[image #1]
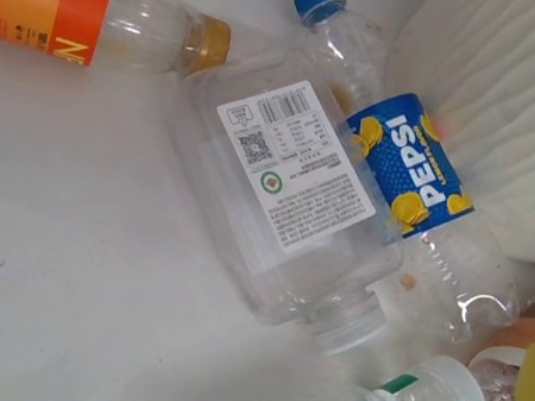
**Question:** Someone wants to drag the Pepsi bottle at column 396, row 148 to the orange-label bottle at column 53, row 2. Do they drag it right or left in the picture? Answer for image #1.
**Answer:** left

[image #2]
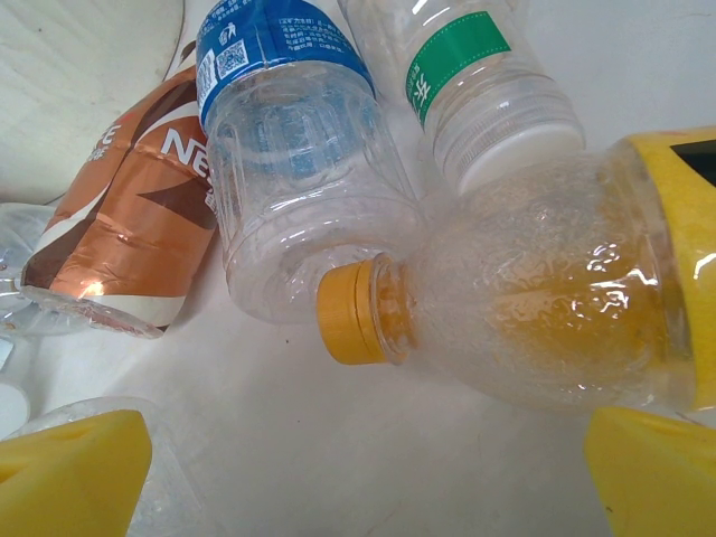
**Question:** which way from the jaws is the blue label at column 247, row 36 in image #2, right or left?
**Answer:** left

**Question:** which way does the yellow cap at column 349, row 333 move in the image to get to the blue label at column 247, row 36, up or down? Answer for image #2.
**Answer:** up

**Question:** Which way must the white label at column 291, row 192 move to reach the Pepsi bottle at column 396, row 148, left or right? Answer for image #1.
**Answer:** right

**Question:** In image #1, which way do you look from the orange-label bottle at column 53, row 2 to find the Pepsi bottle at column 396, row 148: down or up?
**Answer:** down

